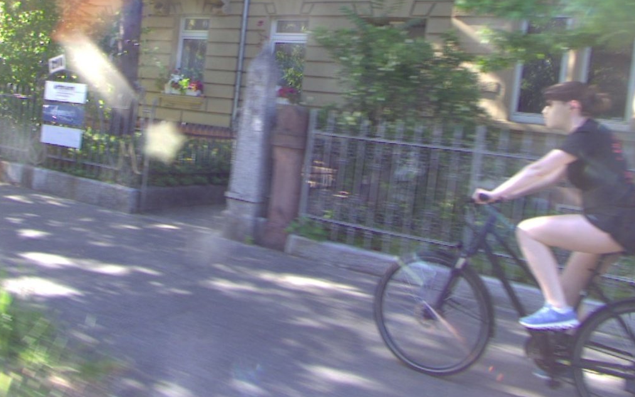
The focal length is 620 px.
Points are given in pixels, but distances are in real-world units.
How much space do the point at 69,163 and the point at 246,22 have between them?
6.43 meters

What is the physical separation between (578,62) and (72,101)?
26.1 ft

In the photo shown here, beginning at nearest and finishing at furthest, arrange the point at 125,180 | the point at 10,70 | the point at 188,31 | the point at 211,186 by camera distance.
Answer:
the point at 125,180
the point at 211,186
the point at 10,70
the point at 188,31

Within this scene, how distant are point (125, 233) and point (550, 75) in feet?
41.9

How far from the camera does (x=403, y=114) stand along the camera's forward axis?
7340mm

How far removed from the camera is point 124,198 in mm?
7372

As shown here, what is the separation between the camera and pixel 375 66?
6.15 m

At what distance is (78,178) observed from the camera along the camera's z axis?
25.8 feet

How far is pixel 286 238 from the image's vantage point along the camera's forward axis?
249 inches

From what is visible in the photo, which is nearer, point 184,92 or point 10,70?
point 10,70

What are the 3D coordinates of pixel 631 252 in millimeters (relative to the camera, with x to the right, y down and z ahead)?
(1499, 241, 3257)

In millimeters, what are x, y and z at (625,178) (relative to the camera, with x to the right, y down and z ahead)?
(1503, -106, 3297)

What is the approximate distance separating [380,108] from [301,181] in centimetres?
108

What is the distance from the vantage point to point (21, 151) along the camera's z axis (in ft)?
27.7

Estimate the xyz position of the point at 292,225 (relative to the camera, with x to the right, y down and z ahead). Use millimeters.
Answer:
(-267, 257, 6372)

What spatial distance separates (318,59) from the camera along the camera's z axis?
12.7m

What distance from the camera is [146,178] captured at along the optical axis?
7.37m

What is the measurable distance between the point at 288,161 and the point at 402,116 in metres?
1.78

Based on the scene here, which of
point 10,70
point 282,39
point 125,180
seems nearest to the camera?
point 125,180

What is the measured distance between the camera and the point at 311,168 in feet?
20.7

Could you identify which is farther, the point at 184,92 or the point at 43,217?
the point at 184,92

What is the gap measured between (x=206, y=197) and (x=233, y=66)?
546 centimetres

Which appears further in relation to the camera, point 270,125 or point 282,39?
point 282,39
